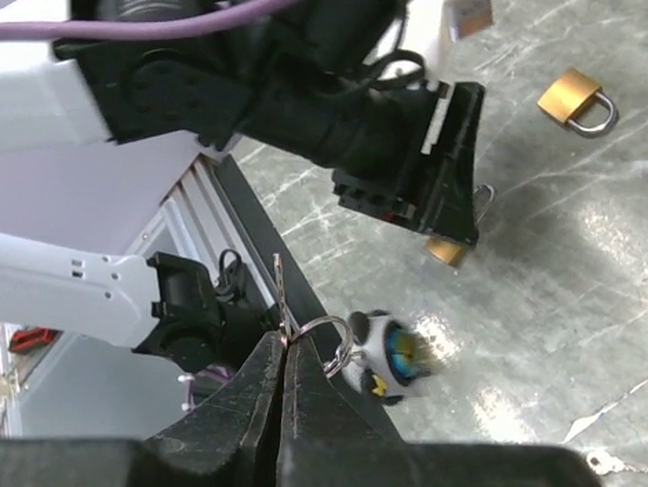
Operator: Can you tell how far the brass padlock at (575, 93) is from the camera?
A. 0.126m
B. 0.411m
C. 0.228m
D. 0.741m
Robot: B. 0.411m
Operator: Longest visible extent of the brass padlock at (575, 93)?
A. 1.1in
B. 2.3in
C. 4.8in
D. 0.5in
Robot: B. 2.3in
